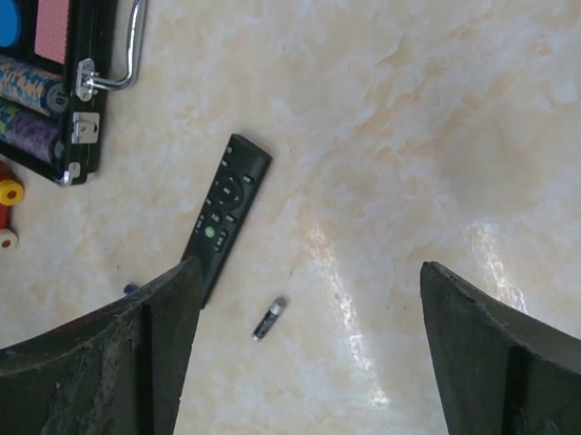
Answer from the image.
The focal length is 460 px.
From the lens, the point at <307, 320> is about 35.6cm away.
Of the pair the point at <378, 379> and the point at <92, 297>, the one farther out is the point at <92, 297>.
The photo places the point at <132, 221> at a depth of 44.6cm.
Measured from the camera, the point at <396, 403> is 32.6cm away.
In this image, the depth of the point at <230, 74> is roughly 35.7cm.
